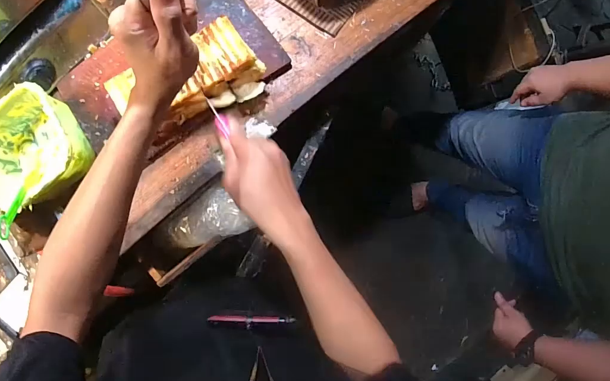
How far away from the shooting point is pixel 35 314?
0.231 metres

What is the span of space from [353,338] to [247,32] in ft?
1.341

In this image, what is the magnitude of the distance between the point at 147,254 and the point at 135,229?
0.734 feet

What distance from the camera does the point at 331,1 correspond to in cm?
50.0

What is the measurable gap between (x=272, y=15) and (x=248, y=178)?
0.273m

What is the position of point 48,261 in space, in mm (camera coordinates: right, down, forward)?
(-213, 59, 249)

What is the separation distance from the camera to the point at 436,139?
1403 millimetres

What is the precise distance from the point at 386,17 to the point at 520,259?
0.536m

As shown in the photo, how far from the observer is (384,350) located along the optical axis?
0.359 m

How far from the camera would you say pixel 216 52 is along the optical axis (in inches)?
16.26

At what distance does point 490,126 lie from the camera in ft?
2.704

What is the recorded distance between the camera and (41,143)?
45.0 cm

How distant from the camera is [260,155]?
372mm

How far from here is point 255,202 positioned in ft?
1.227

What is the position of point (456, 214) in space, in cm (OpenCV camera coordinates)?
(63.9, 8.9, 143.3)

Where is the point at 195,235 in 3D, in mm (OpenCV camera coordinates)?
(-170, 71, 551)

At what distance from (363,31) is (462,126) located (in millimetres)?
546
